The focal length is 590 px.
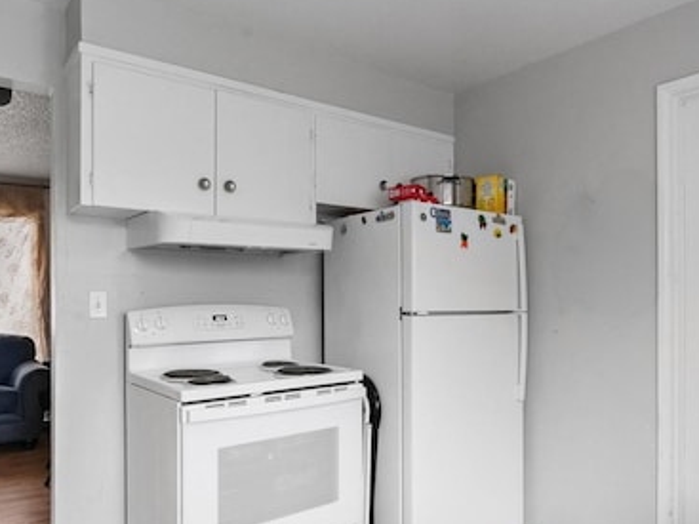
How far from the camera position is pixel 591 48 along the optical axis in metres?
2.69

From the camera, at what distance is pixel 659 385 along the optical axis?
7.52ft

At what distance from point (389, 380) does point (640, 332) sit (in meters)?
1.09

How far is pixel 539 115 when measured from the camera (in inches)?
114

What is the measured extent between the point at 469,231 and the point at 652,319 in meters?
0.86

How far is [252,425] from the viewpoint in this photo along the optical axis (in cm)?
214

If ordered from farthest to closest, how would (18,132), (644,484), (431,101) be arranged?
(18,132)
(431,101)
(644,484)

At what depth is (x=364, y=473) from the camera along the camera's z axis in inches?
96.2

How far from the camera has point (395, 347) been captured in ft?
8.29

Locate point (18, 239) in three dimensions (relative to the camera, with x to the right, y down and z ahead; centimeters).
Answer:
(-302, -18, 580)

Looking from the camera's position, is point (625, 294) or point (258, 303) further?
point (258, 303)

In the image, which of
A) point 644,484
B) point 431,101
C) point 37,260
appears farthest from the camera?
point 37,260

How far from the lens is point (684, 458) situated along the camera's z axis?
226 centimetres

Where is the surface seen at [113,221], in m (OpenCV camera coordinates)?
(-0.97, -0.16, 2.60)

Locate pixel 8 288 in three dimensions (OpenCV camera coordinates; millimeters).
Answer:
(-3076, 268, 5714)

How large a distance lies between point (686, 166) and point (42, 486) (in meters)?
4.29

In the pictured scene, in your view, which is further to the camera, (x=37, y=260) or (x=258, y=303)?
(x=37, y=260)

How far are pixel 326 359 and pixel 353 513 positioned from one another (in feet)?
2.75

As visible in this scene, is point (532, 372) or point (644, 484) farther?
point (532, 372)

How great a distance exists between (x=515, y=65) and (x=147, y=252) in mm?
1976

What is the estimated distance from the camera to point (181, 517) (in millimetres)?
1975

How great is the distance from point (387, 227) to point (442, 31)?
91cm

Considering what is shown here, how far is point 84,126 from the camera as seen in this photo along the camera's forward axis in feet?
7.47
